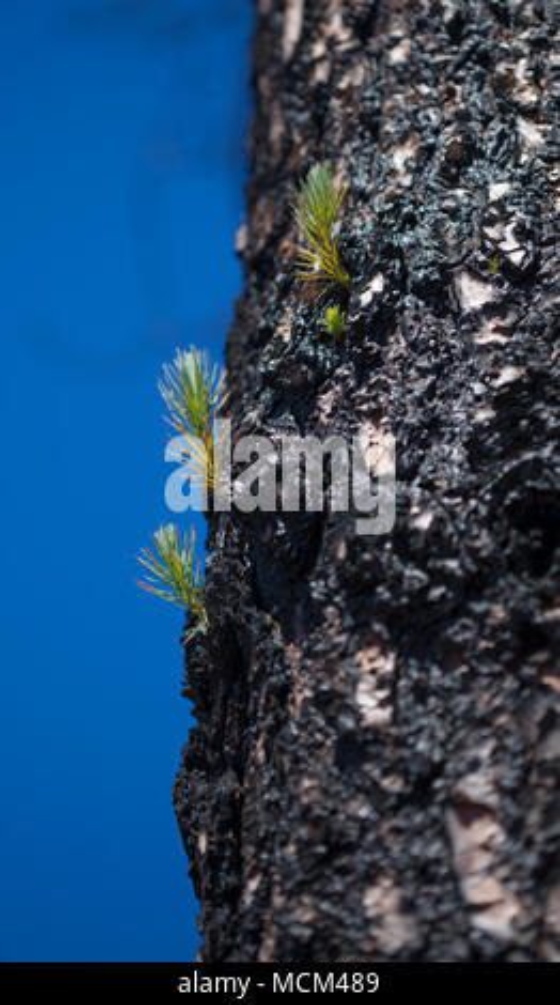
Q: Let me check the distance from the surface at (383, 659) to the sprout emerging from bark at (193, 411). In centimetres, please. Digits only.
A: 30.6
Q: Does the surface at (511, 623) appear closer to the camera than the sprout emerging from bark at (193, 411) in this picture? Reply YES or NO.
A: YES
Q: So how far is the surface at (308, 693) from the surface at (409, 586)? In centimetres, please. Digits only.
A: 10.5
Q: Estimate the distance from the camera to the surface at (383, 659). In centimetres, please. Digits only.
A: 64.1
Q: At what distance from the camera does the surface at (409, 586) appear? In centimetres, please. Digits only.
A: 63.9
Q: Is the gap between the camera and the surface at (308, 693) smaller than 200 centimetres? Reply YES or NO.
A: YES
